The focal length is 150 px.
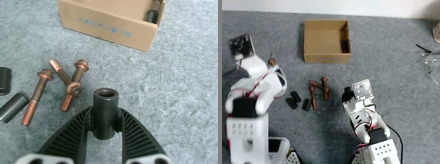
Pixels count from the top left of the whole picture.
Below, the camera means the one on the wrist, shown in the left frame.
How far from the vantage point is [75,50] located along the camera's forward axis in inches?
9.66

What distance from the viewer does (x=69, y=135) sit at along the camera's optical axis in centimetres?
9.3

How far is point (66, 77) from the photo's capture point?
20.3cm

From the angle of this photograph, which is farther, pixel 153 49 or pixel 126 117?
pixel 153 49

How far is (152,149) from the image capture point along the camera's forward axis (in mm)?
83

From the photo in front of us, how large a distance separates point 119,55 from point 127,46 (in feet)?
0.078

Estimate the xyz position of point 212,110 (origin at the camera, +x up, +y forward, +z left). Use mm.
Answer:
(-38, 205, -132)

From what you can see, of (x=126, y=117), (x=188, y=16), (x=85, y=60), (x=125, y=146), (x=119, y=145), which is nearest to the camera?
(x=125, y=146)

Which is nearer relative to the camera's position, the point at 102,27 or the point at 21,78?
the point at 21,78

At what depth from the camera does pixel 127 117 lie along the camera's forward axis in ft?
0.378

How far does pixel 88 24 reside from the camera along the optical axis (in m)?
0.243

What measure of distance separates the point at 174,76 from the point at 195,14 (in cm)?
17.4

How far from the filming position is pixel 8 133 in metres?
0.175

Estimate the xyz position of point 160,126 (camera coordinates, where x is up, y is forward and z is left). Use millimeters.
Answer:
(-54, 189, -58)

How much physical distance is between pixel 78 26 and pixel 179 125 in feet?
0.693

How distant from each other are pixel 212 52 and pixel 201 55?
2.4cm

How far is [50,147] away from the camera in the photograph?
0.265 ft

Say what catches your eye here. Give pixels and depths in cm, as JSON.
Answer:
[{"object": "black sleeve", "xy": [105, 100], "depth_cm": 11.1}]
